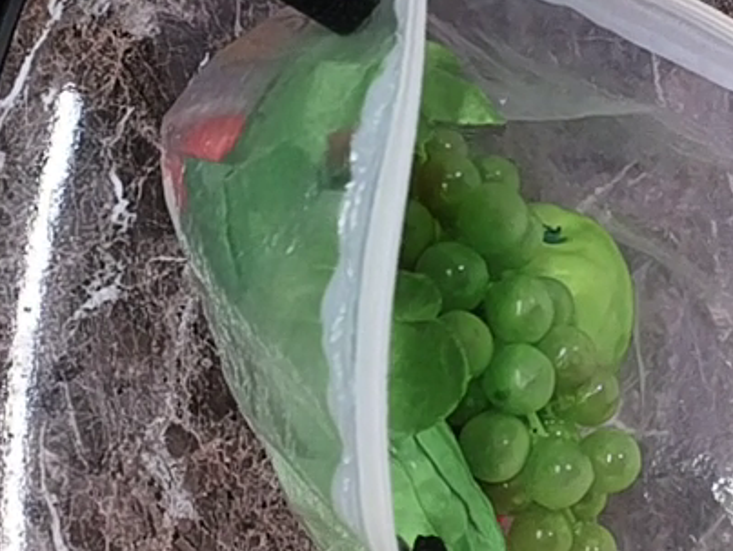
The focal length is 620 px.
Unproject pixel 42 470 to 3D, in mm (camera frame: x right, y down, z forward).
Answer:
(-158, 95, 266)

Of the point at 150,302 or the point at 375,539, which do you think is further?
the point at 150,302

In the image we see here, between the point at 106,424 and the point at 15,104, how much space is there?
0.558ft

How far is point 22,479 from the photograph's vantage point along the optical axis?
0.862 ft

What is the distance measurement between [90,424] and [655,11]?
28.4cm

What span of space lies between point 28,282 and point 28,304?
0.011 metres

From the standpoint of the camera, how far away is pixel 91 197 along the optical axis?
0.949ft

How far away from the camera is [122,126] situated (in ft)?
0.975

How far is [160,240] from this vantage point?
0.295 m

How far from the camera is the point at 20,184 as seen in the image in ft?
0.922

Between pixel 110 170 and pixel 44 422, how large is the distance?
0.422ft

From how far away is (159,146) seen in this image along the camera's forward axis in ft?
0.986

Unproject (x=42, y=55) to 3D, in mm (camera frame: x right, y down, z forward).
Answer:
(-176, -115, 290)

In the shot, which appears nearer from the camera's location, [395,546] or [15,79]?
[395,546]

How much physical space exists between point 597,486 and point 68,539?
24.5 cm

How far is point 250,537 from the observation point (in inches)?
11.26

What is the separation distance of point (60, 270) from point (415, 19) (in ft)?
0.821

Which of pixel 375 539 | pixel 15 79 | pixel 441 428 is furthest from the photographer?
pixel 15 79

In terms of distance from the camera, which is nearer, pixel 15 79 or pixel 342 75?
pixel 342 75

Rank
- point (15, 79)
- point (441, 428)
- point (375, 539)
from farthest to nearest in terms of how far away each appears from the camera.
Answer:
point (15, 79), point (441, 428), point (375, 539)

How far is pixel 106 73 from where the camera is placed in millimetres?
298

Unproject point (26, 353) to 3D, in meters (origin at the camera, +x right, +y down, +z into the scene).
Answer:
(-0.166, 0.039, 0.272)

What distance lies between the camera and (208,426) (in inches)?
11.38
